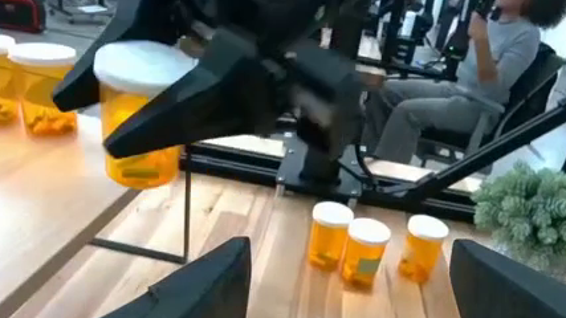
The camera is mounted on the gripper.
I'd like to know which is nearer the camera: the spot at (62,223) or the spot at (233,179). The spot at (62,223)
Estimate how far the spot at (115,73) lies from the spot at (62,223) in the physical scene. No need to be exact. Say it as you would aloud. Twelve centimetres
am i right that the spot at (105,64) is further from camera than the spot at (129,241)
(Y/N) N
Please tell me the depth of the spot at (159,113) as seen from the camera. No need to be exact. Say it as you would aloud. Nineteen centimetres
